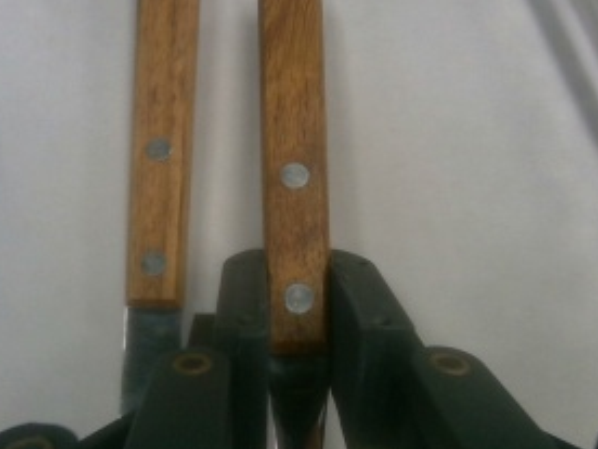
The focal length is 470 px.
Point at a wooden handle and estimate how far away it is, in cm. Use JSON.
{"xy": [159, 22], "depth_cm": 11.7}
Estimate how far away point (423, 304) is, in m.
0.119
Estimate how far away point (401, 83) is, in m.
0.132
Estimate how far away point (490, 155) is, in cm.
12.9
